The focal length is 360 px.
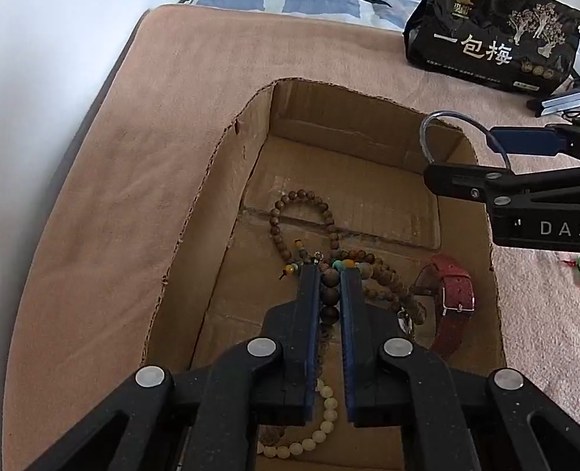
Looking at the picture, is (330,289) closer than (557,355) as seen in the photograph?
Yes

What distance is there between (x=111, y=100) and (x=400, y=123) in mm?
276

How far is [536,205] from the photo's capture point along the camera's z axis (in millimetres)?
114

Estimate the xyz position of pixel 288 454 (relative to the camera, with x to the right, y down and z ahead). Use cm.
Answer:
(-0.4, 12.6, 17.7)

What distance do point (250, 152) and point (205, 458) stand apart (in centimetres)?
23.5

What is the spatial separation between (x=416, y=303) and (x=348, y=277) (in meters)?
0.138

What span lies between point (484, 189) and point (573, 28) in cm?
39.6

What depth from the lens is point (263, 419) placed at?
73 mm

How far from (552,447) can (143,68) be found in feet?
1.382

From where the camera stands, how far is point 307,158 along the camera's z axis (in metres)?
0.290

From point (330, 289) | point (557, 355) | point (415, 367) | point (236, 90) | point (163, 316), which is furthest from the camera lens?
point (236, 90)

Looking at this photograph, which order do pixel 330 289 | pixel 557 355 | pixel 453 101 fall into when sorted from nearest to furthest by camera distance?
pixel 330 289
pixel 557 355
pixel 453 101

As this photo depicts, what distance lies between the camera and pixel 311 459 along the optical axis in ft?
0.593

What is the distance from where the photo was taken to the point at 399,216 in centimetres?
27.1

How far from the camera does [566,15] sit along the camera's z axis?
0.932 feet

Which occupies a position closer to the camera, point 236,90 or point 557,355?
point 557,355

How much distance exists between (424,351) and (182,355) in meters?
0.151

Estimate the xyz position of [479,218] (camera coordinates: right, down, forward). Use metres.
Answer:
(0.127, -0.009, 0.218)

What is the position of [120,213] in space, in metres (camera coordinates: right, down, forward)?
(-0.131, -0.013, 0.254)

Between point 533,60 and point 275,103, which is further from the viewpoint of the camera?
point 533,60

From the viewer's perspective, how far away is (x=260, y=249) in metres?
0.247

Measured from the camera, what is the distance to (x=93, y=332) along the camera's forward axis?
0.208 meters

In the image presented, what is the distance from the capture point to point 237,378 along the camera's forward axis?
0.244 ft
